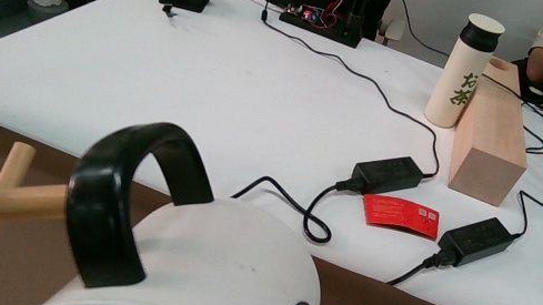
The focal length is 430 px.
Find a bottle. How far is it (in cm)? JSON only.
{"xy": [474, 48], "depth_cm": 75.9}
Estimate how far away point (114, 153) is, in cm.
11.2
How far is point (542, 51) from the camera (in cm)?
141.0
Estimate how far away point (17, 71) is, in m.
0.659
